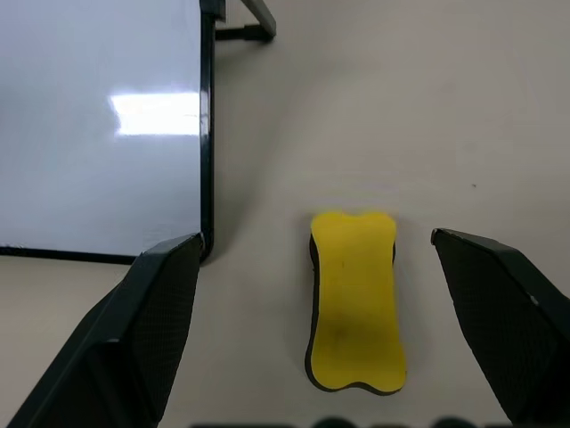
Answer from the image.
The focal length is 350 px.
**Question:** From the image, estimate how long the eraser at (354,300) really is.
**Answer:** approximately 6.5 cm

**Question:** Not the length, the width: how wide is the eraser at (354,300)?
**Answer:** approximately 3.2 cm

**Question:** Work out how far the eraser at (354,300) is from the camera's viewpoint.
**Answer:** approximately 13.4 cm

